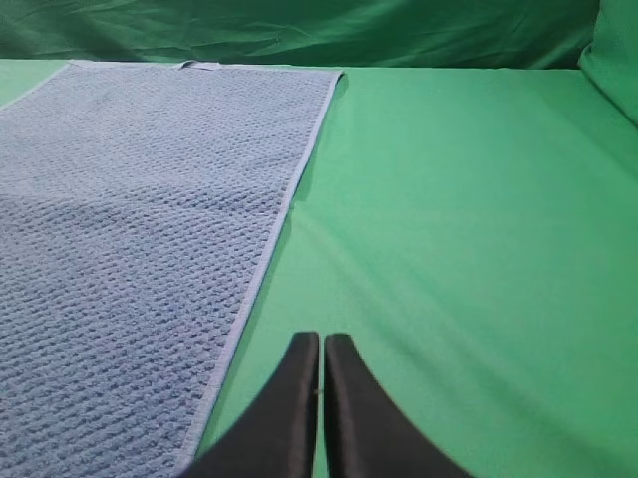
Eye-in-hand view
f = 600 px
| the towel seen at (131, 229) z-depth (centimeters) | 41 |
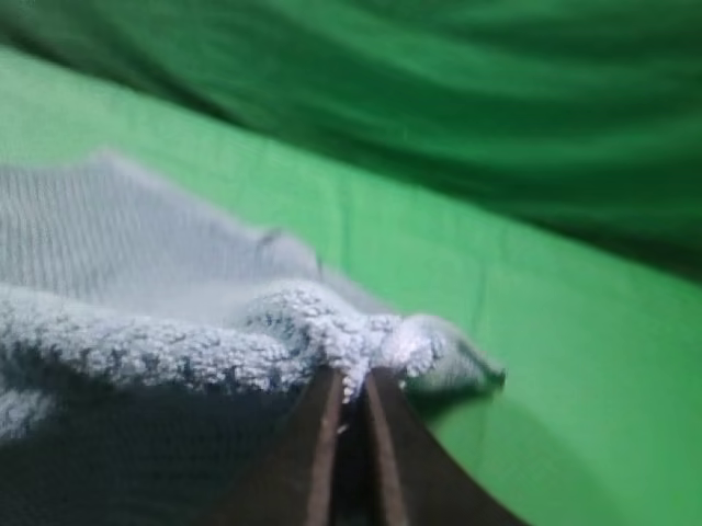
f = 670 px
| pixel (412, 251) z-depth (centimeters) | 54 |
